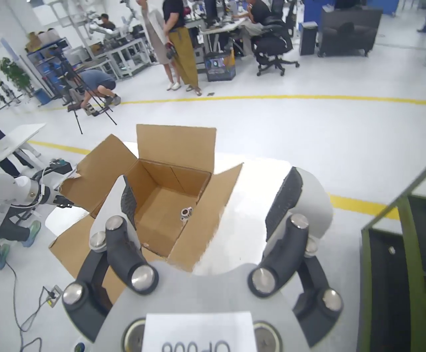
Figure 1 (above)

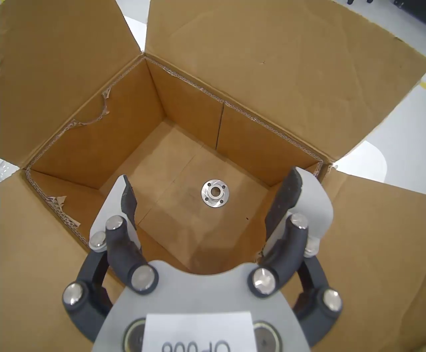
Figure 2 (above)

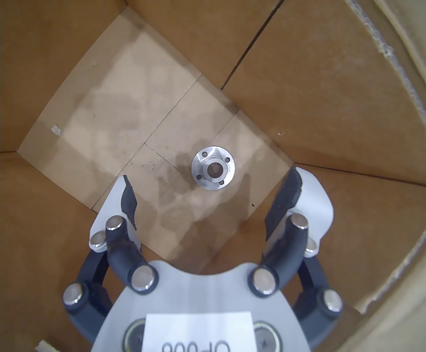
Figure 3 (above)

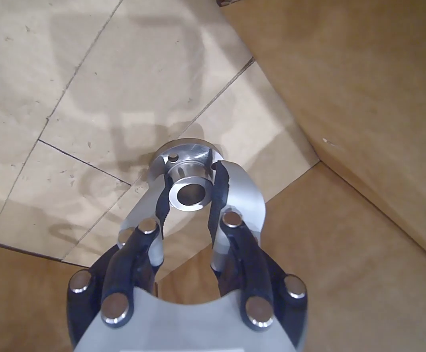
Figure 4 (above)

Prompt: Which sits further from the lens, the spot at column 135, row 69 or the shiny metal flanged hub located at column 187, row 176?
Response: the shiny metal flanged hub located at column 187, row 176

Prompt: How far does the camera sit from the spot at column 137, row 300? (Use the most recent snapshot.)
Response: 0.2 feet

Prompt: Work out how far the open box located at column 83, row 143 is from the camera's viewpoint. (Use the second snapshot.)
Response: 0.8 feet

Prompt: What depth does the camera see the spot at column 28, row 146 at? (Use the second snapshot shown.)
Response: 0.6 feet

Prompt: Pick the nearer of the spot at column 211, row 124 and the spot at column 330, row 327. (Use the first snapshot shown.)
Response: the spot at column 330, row 327

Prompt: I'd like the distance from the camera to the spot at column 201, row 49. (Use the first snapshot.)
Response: 10.0 feet

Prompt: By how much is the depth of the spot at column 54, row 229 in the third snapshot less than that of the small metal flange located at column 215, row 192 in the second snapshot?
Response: 0.6 feet

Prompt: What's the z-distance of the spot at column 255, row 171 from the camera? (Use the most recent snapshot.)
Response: 0.5 feet

